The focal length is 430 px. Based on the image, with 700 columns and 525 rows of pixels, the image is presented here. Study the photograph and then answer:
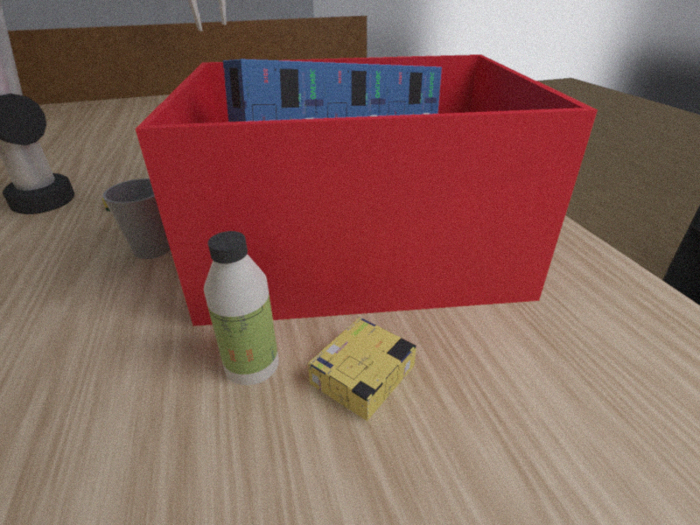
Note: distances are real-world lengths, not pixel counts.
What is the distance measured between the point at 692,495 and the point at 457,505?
0.579ft

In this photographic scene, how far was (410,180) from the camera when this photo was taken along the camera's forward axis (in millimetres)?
406

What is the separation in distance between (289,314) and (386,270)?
120 millimetres

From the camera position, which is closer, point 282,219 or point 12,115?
point 282,219

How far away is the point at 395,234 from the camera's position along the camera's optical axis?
17.25 inches

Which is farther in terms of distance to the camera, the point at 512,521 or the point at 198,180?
the point at 198,180

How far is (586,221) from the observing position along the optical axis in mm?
2503

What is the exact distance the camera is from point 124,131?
1.059 meters

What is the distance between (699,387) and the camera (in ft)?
1.323

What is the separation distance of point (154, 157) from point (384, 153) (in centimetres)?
20.0

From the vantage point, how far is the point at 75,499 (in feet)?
1.066

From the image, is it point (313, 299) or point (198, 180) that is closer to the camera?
point (198, 180)

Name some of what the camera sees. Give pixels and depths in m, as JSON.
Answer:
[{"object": "box", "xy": [362, 367], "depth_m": 0.389}, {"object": "cup", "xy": [138, 217], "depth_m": 0.549}, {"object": "bottle", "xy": [240, 311], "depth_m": 0.361}]

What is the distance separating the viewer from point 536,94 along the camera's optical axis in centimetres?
46.9

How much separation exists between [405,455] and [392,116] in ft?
0.934

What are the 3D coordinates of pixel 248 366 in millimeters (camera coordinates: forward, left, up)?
(397, 94, -96)

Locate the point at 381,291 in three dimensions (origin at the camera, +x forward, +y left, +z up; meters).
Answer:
(0.478, -0.034, -0.033)

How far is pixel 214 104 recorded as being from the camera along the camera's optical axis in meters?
0.626
